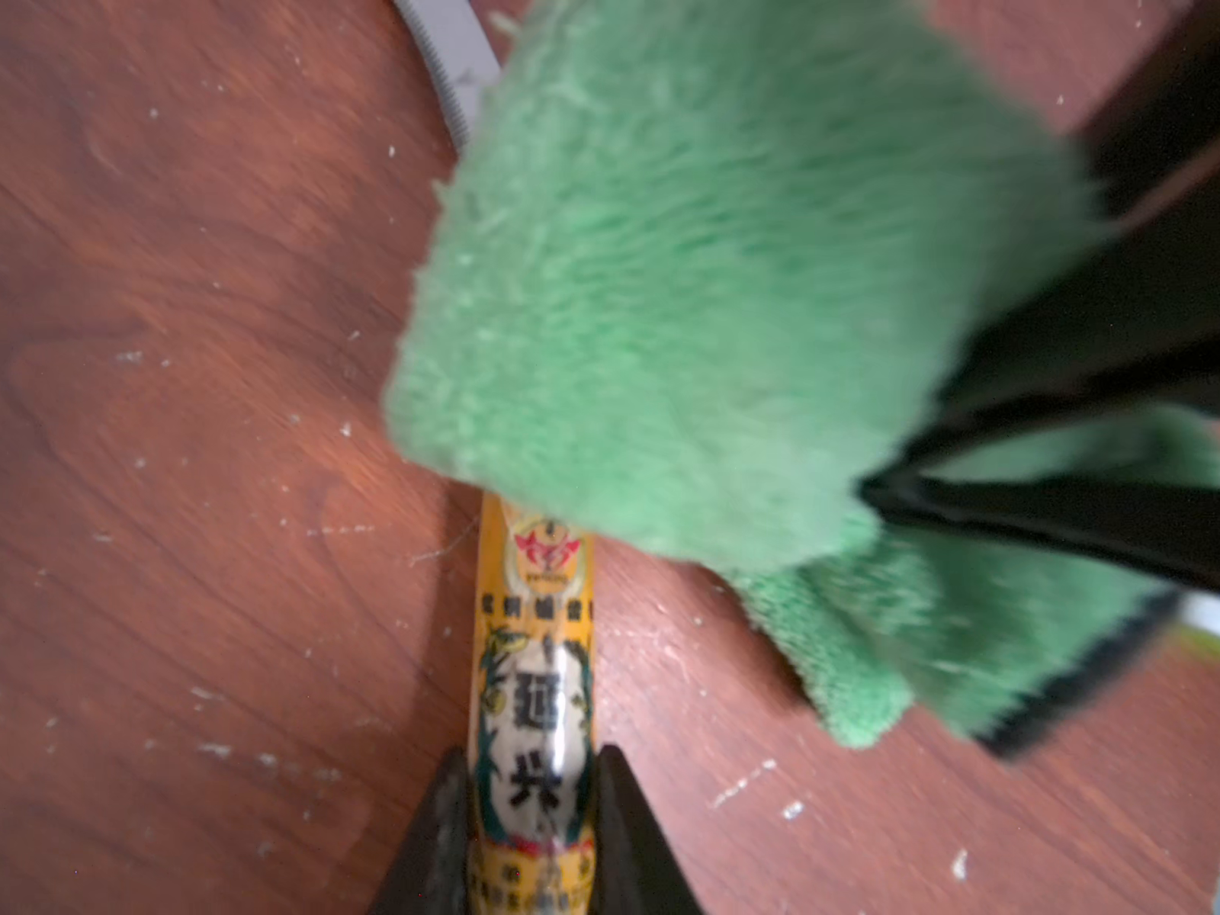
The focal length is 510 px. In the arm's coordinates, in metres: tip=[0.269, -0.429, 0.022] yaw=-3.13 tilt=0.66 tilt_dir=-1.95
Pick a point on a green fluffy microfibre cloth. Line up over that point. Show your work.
Green fluffy microfibre cloth: at (669, 301)
Where the gripper would land: (535, 763)
Offset right in the image ~ 0.005 m
Offset up in the image ~ 0.065 m
Image right, in the arm's axes = (cos(yaw), sin(yaw)) = (cos(-3.13), sin(-3.13)) = (-1.000, -0.012)
Image up, in the arm's axes = (-sin(yaw), cos(yaw)) = (0.012, -1.000)
Move = offset right * image right + offset up * image up = 0.005 * (-1.000, -0.012) + 0.065 * (0.012, -1.000) = (-0.004, -0.065) m
Goal = tip + move = (0.269, -0.429) + (-0.004, -0.065) = (0.265, -0.494) m
Distance to move = sqrt((-0.004)**2 + (-0.065)**2) = 0.065 m
Already lined up (within 0.02 m)? 0.065 >= 0.02, so no
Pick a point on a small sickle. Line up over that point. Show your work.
Small sickle: at (531, 674)
Where the gripper would land: (535, 763)
Offset right in the image ~ -0.006 m
Offset up in the image ~ 0.019 m
Image right, in the arm's axes = (cos(yaw), sin(yaw)) = (cos(-3.13), sin(-3.13)) = (-1.000, -0.012)
Image up, in the arm's axes = (-sin(yaw), cos(yaw)) = (0.012, -1.000)
Move = offset right * image right + offset up * image up = -0.006 * (-1.000, -0.012) + 0.019 * (0.012, -1.000) = (0.006, -0.019) m
Goal = tip + move = (0.269, -0.429) + (0.006, -0.019) = (0.275, -0.448) m
Distance to move = sqrt(0.006**2 + (-0.019)**2) = 0.01992 m
Already lined up (within 0.02 m)? 0.01992 < 0.02, so yes
